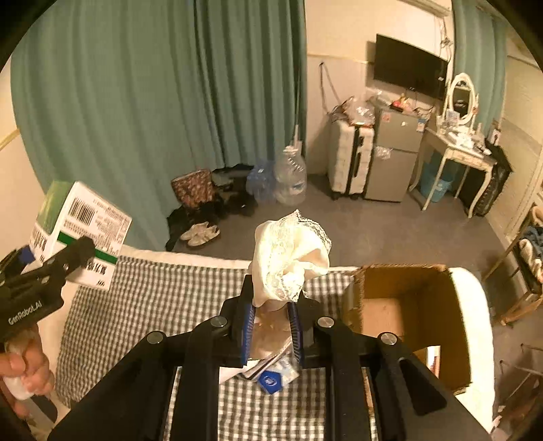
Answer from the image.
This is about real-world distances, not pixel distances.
> Tell me how far it is between the point at (400, 293) and the point at (337, 235). A rough figure will do. Say it as you would aloud.
three feet
> please estimate depth for the point at (274, 101)
A rough figure will do. Say it as you would aloud.
five feet
> Between the point at (440, 215) and the point at (322, 386), what's closest to the camera?
the point at (322, 386)
